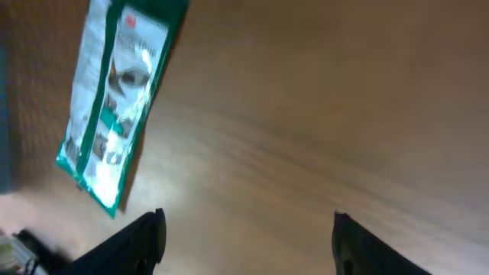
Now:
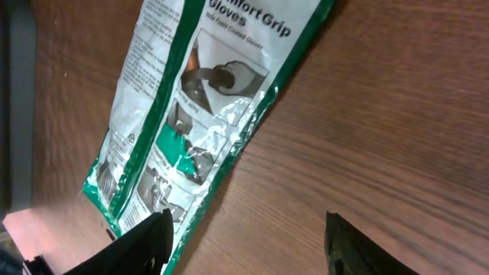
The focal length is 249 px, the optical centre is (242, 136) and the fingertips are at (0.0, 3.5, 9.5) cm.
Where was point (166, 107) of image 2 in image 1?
[103, 96]
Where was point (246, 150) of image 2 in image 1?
[149, 118]
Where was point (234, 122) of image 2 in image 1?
[138, 101]
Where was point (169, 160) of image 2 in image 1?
[107, 126]
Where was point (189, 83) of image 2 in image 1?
[112, 82]
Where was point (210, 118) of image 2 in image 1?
[125, 100]
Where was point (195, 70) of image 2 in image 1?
[115, 74]
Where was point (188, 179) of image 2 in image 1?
[119, 135]
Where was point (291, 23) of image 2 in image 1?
[155, 48]
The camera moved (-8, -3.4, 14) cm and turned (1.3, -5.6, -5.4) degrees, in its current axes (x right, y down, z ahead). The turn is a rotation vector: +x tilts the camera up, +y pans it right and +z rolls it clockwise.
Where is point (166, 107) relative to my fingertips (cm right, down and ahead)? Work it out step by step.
Match in image 1: (103, 96)
Lens distortion: small, but the shift is too small to rely on once the turn is undone
Depth by eye ≈ 17.3 cm
Right of the camera = (x - centre x) × depth / focal length = (166 - 242) × 17.3 / 249 = -5.3 cm
Down from the camera = (y - centre y) × depth / focal length = (107 - 136) × 17.3 / 249 = -2.0 cm
From the fingertips = (right, down, depth) - fingertips = (-5.3, -2.0, 17.3) - (0.0, 3.5, 9.5) = (-5.3, -5.5, 7.8) cm
If I closed now, would that point be between the fingertips? no
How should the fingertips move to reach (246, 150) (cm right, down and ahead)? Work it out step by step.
Match in image 1: (149, 118)
Lens distortion: small
With the camera's turn undone = (149, 118) rotated by (-1.3, 5.6, 5.4) degrees = (178, 117)
Disparity in x = 178 - 246 = -68 px
Pixels from centre = 178 - 242 = -64 px
Depth = (focal length × move right - pixels from centre × move ahead) / disparity = (249 × (-8) - (-64) × 14) / (-68) = (-1992 - (-896)) / (-68) = -1096 / (-68) = 16.1 cm
Right of the camera = (x - centre x) × depth / focal length = (246 - 242) × 16.1 / 249 = 0.3 cm
Down from the camera = (y - centre y) × depth / focal length = (150 - 136) × 16.1 / 249 = 0.9 cm
From the fingertips = (right, down, depth) - fingertips = (0.3, 0.9, 16.1) - (0.0, 3.5, 9.5) = (0.3, -2.6, 6.6) cm
If I closed now, would that point be between the fingertips? no
